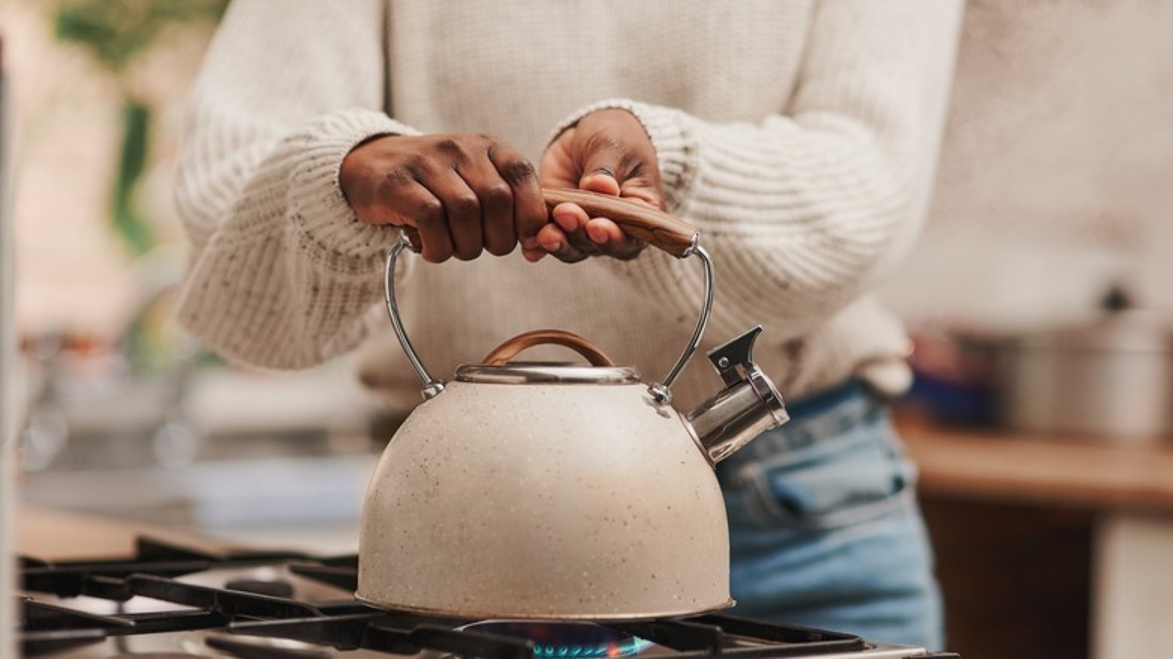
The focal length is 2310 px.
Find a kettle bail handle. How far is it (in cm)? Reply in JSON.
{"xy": [630, 224], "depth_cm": 129.2}
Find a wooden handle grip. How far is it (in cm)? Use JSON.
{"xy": [620, 215], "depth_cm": 128.5}
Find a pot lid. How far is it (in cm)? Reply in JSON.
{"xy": [546, 373], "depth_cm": 129.1}
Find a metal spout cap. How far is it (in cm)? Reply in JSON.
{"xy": [737, 400], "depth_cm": 135.3}
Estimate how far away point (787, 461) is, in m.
1.772
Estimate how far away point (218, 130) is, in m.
1.637
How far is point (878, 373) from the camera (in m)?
1.830
